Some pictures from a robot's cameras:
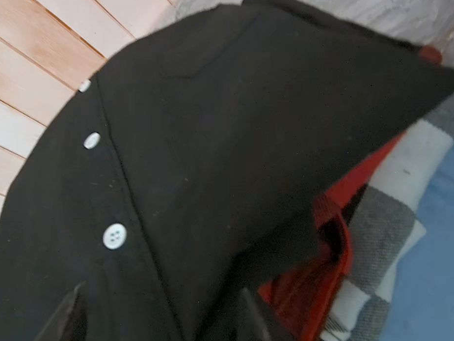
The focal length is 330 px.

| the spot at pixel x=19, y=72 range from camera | 39.6 cm |
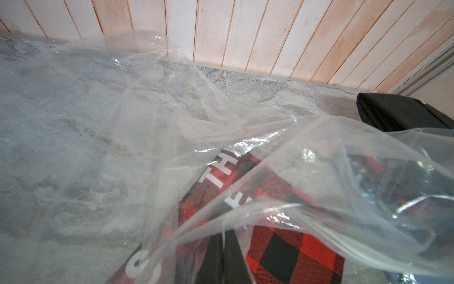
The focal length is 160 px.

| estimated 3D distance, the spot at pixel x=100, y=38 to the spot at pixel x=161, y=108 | 23.5 cm |
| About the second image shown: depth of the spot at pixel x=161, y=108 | 29.4 cm |
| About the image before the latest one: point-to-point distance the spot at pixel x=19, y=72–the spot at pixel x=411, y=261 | 45.6 cm |
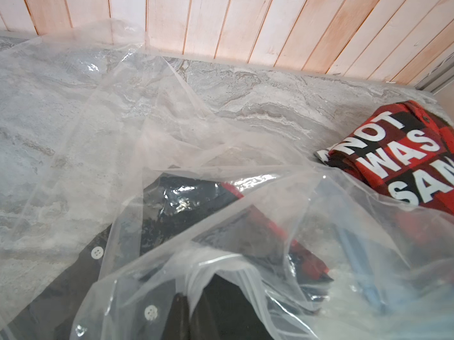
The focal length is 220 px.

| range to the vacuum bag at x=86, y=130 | 27.9 cm |
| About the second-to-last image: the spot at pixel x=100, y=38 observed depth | 35.5 cm |
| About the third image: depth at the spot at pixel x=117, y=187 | 25.7 cm |
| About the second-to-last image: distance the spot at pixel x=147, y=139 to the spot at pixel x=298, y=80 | 44.4 cm |
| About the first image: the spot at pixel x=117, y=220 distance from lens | 15.8 cm |
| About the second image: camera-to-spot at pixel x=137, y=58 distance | 35.0 cm |
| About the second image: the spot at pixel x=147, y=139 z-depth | 25.8 cm |
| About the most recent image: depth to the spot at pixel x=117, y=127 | 29.8 cm |
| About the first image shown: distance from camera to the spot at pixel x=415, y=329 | 18.1 cm |
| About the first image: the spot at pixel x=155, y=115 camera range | 18.7 cm |
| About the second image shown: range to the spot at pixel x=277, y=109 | 35.7 cm |
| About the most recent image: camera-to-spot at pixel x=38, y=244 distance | 20.1 cm |
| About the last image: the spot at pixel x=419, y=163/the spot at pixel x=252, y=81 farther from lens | the spot at pixel x=252, y=81 |
